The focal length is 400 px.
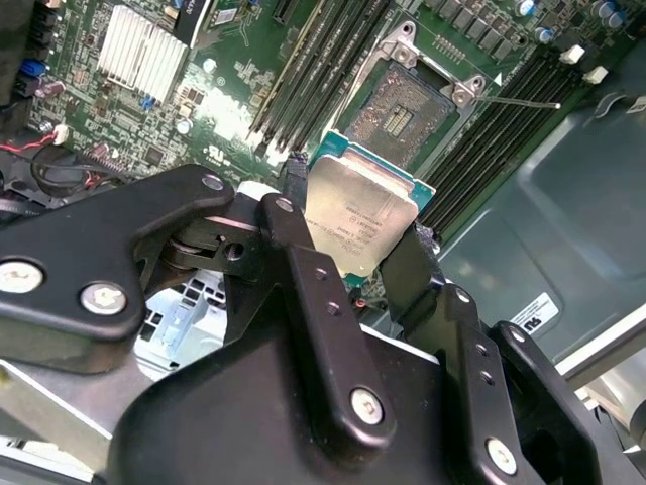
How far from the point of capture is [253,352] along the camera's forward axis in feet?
0.226

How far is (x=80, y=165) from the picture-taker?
289mm

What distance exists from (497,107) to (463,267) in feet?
0.357

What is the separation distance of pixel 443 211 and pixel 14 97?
298 mm

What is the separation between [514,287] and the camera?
23.1 cm

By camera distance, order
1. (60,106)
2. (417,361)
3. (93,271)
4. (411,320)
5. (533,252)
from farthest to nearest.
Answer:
(60,106) → (533,252) → (411,320) → (417,361) → (93,271)

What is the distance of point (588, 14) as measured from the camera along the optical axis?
9.02 inches

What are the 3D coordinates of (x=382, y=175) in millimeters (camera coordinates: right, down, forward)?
(22, -23, 143)

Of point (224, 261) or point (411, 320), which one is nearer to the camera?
point (224, 261)

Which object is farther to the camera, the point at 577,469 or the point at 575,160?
the point at 575,160

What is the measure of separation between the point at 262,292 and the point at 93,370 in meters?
0.039

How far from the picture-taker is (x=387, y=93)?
25.5 cm

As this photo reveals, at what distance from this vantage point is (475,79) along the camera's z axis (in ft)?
0.817

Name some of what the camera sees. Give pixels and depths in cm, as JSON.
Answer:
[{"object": "cpu", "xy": [369, 208], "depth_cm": 14.4}, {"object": "socket", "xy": [404, 111], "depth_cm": 26.1}]

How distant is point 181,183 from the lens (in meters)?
0.096

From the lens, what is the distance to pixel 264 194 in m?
0.112

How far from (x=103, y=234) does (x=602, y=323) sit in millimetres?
187

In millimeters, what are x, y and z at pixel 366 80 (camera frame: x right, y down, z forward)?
(29, -101, 252)
